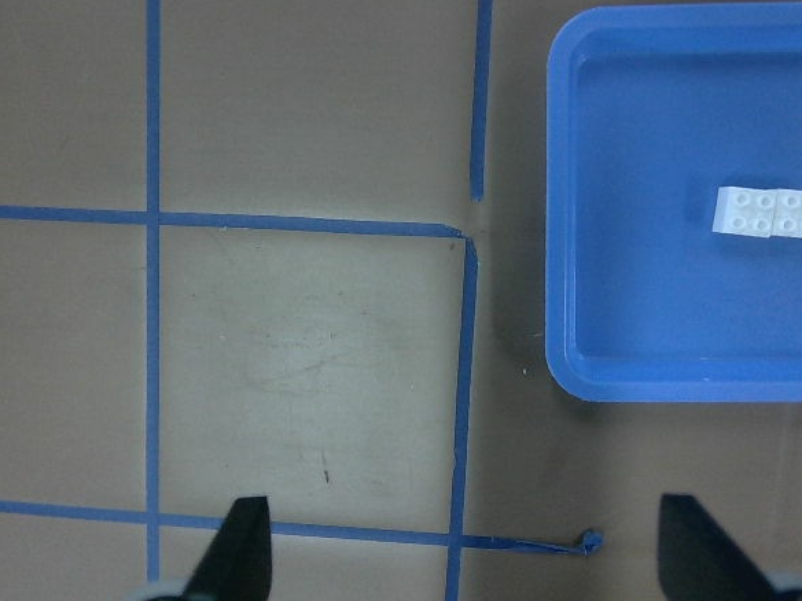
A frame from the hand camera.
Right now, the block at (746, 210) is 0.36 m from the gripper tips.
In the plane perpendicular to the gripper's axis, the tool must move to align with the blue tray at (679, 103) by 0.17 m right and 0.14 m up.
For the fingertips to be even with the blue tray at (679, 103), the arm must advance 0.31 m.
